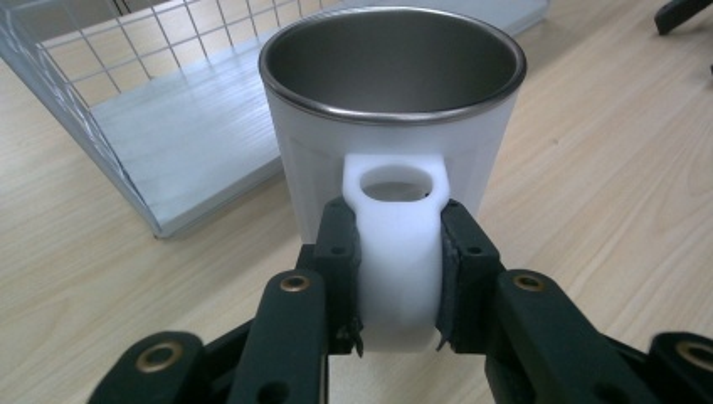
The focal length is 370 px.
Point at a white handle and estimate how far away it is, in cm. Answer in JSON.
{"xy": [394, 186], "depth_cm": 10.9}
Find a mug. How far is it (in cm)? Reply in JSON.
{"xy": [392, 79], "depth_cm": 18.5}
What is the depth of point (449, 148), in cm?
10.4
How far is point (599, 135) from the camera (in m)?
0.253
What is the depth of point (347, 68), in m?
0.180
